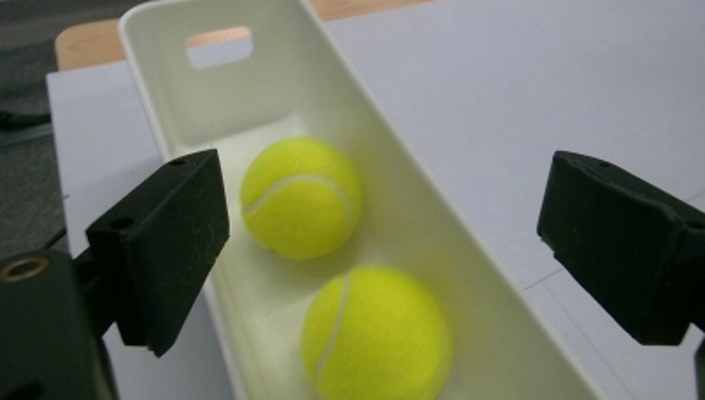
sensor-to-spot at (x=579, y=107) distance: 33 cm
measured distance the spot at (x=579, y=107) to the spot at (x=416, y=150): 17 cm
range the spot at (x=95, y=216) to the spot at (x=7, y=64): 150 cm
